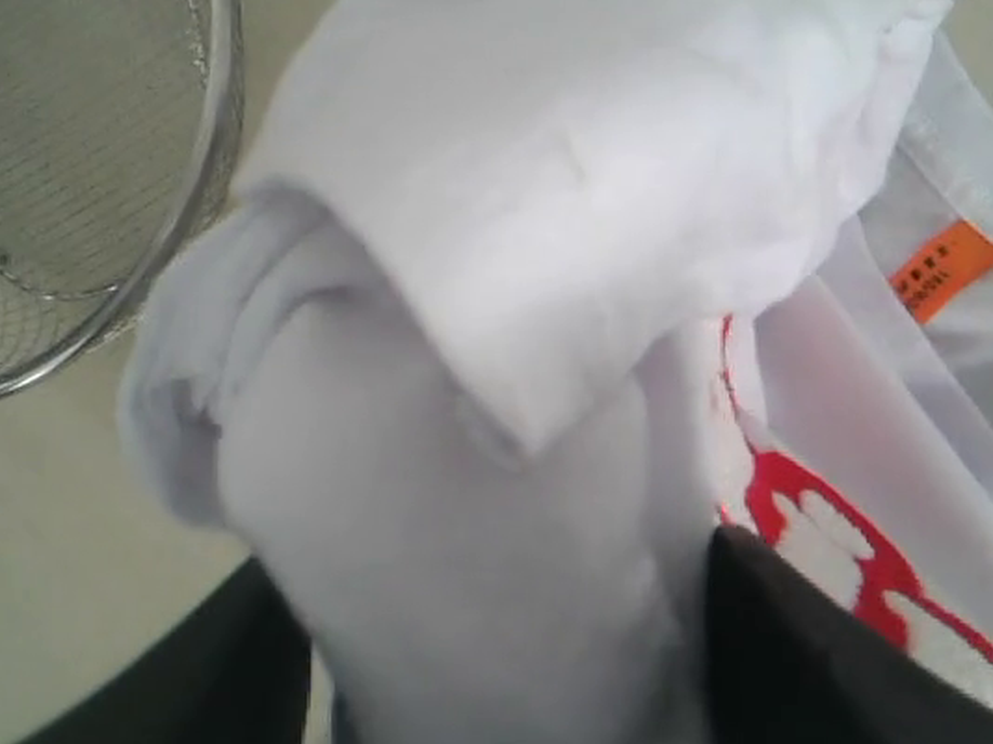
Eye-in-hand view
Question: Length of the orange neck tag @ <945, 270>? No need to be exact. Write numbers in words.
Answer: three centimetres

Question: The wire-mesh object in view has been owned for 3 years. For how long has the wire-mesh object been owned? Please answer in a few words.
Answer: 3 years.

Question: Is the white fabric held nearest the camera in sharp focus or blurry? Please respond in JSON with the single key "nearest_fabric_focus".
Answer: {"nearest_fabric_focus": "blurry"}

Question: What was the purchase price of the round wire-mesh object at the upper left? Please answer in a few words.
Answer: The photo cannot tell.

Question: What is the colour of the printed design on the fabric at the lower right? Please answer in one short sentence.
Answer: The printed design is red.

